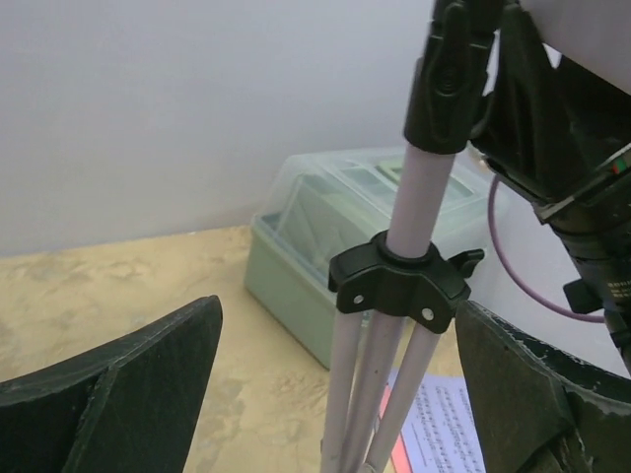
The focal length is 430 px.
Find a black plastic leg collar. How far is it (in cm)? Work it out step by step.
Position in the image: (415, 288)
Opposite edges: (329, 267), (469, 293)
Apparent span = sqrt((469 - 329)**2 + (293 - 267)**2) = 142 px
Real span ~ 6.4 cm
Distance from the camera = focal length * real span / apparent span = 430 * 6.4 / 142 = 19.4 cm
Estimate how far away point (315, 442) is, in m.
0.454
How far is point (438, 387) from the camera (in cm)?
59.4
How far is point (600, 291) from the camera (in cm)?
26.8
